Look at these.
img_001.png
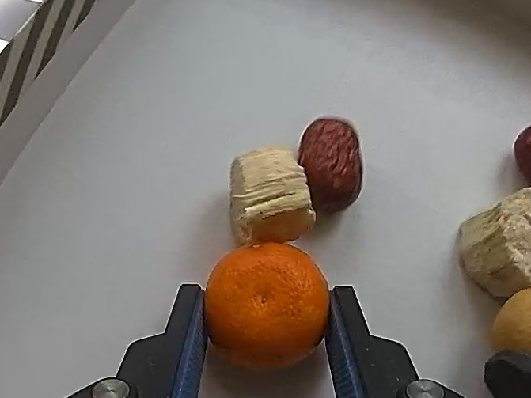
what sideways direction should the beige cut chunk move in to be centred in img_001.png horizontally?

left

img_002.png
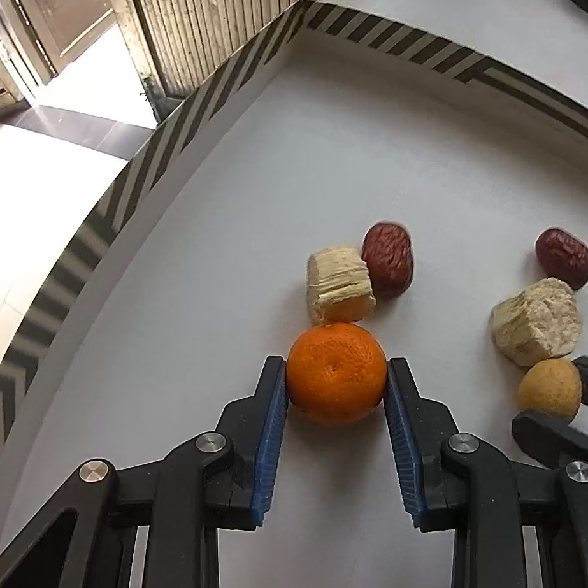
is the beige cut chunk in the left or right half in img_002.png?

right

